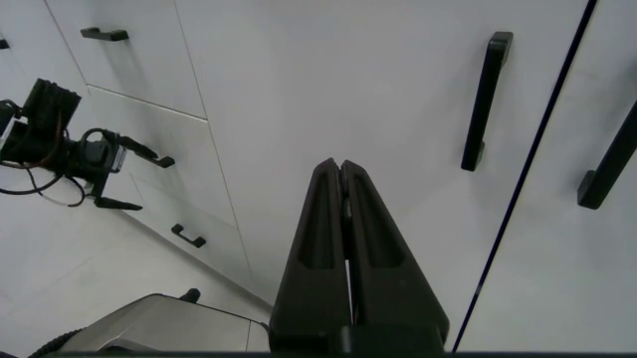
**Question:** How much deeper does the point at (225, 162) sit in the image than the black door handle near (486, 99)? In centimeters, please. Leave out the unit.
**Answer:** 28.3

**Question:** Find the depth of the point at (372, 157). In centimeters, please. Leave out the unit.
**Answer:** 33.3

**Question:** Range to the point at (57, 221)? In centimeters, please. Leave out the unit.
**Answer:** 110.0

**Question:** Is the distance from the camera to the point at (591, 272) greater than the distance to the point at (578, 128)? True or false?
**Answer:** True.

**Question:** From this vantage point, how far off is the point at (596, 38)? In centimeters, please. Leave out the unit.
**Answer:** 19.3

